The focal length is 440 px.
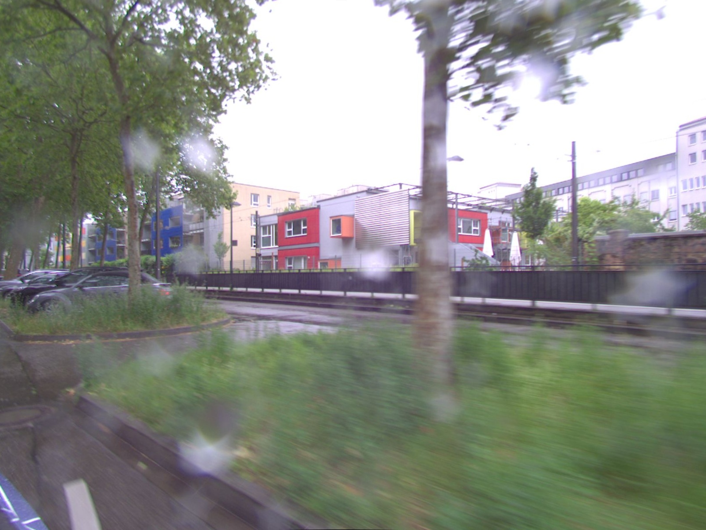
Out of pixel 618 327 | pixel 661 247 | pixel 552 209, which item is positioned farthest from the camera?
pixel 552 209

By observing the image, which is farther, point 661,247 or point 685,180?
point 685,180

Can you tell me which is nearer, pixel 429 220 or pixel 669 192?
pixel 429 220

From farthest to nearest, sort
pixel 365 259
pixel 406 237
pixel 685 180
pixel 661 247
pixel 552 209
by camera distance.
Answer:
pixel 685 180, pixel 365 259, pixel 406 237, pixel 552 209, pixel 661 247

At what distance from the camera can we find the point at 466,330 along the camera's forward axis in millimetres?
12383

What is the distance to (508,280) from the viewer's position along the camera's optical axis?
11574mm

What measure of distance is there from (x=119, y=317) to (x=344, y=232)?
26.9m

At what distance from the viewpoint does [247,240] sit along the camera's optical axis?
58.2 m

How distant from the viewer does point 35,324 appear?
9.93 m

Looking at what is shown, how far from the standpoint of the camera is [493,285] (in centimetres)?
1193

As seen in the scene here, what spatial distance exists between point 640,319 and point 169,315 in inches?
427

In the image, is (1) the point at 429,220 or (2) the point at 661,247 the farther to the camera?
(1) the point at 429,220

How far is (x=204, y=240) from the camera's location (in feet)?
180

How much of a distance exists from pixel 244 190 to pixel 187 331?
50118 mm

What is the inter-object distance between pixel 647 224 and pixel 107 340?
984 inches

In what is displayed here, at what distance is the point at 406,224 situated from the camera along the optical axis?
3803cm

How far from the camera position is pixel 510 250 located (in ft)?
150

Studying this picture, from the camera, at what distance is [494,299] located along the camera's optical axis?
1189 cm

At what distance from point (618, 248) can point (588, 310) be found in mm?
9665

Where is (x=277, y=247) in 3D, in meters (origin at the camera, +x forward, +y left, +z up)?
(45.39, 7.83, 1.79)

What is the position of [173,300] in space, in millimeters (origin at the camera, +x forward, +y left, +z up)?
(10784, 4445, -864)

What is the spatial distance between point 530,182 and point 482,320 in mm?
13642

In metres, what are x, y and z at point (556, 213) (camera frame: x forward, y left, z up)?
(22.41, -10.25, 2.51)
